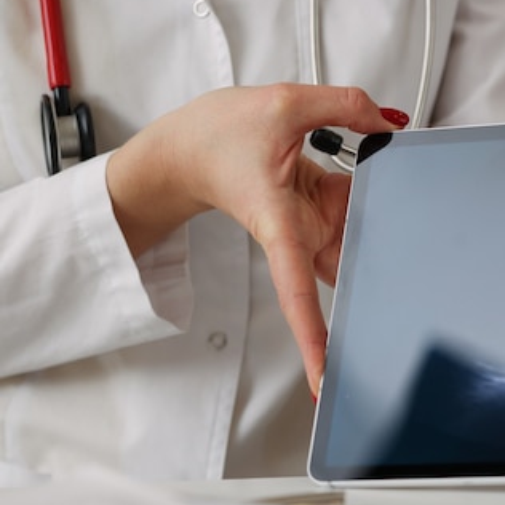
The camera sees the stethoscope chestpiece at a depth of 44.2 in.
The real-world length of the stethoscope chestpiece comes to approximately 1.7 in.
